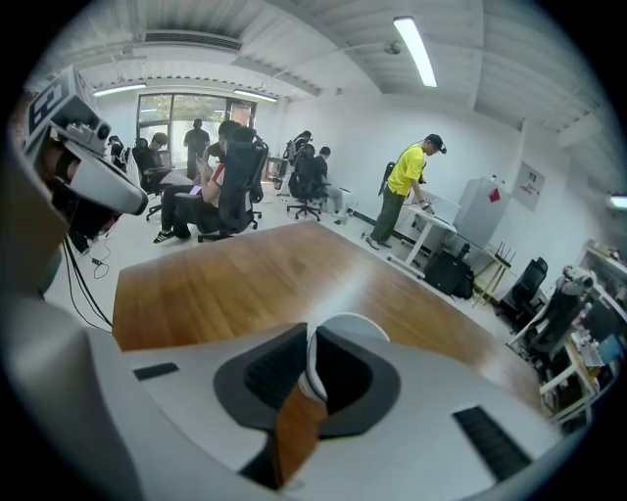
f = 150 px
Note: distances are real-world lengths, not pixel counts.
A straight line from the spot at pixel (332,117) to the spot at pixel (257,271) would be 4.04 m long.
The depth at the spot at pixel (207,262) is 0.27 m.
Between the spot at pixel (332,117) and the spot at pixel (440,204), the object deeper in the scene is the spot at pixel (332,117).
